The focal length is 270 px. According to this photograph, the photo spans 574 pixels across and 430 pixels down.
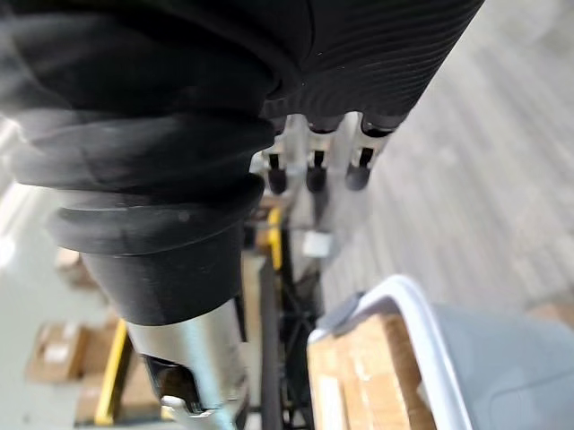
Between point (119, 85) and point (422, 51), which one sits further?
point (422, 51)

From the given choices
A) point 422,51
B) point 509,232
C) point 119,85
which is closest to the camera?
point 119,85

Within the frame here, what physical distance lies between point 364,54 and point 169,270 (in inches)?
2.90

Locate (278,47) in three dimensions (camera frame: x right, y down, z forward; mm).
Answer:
(0, -37, 56)

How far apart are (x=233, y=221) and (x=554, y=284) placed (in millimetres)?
736

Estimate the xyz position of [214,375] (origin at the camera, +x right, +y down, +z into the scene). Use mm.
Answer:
(-24, 55, 99)

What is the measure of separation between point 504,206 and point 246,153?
80.0cm

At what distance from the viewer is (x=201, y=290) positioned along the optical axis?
0.075 m

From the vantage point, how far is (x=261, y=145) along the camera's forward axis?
67 millimetres

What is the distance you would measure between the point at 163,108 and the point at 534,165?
0.810m

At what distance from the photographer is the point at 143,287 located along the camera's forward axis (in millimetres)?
68

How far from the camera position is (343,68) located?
0.245 ft

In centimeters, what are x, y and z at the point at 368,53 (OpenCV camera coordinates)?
(2.3, -4.4, 6.9)

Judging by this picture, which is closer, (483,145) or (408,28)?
(408,28)

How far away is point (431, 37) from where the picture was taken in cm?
6.7

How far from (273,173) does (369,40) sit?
120mm

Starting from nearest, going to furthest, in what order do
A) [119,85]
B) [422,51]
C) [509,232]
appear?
[119,85]
[422,51]
[509,232]

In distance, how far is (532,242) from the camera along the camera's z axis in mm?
585

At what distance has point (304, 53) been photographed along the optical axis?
0.062m

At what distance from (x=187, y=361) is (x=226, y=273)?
0.031 metres

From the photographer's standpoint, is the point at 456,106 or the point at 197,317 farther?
the point at 456,106

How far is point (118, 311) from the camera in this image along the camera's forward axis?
78 mm

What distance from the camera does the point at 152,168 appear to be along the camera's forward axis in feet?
0.165
